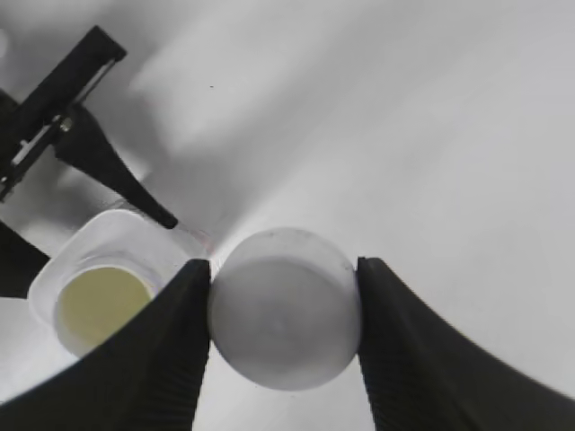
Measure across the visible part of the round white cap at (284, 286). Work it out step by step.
True span: about 4.1 cm
Edges: (284, 228), (284, 390)
Apparent span = 390 - 228 = 162 px
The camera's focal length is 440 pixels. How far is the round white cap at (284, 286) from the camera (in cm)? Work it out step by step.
Distance from the camera = focal length * true span / apparent span = 440 * 4.1 / 162 = 11.1 cm
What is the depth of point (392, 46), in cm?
26.7
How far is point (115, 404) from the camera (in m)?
0.061
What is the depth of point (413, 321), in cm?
8.6
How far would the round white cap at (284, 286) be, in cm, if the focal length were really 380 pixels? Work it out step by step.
Distance from the camera = focal length * true span / apparent span = 380 * 4.1 / 162 = 9.6 cm
